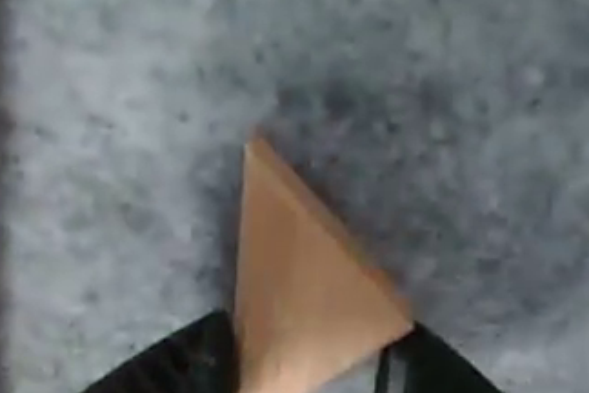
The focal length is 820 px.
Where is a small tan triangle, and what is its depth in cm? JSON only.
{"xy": [317, 310], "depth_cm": 11.1}
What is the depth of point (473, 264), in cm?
11.6
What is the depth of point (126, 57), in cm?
10.4
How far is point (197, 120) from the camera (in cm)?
10.8
